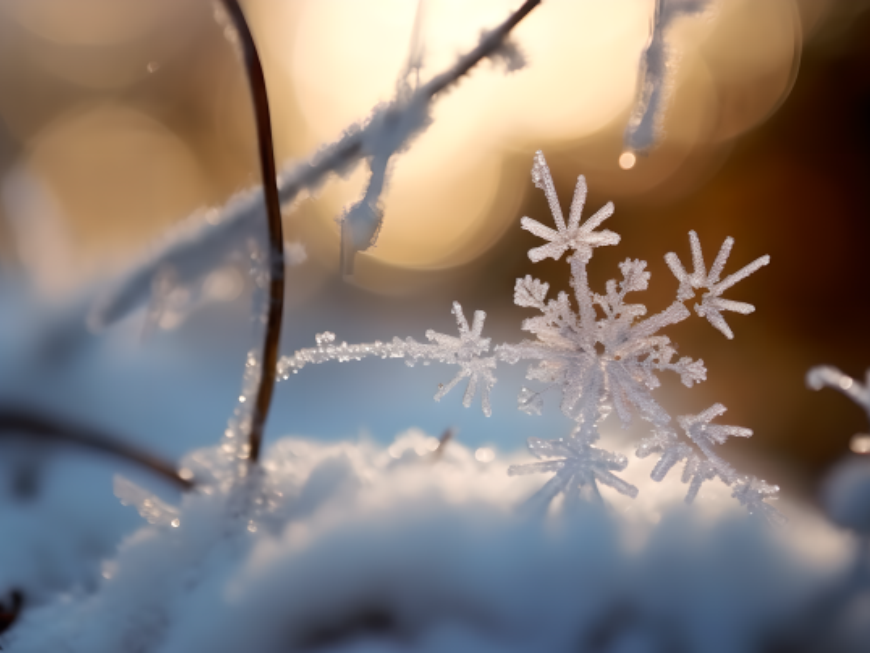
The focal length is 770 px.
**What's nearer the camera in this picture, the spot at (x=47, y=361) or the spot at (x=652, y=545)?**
spot at (x=652, y=545)

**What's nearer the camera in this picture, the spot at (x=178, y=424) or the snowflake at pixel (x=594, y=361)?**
snowflake at pixel (x=594, y=361)

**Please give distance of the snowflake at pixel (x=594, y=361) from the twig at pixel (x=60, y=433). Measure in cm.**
3.1

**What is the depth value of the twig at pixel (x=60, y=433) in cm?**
4.4

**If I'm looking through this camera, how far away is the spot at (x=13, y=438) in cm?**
4.5

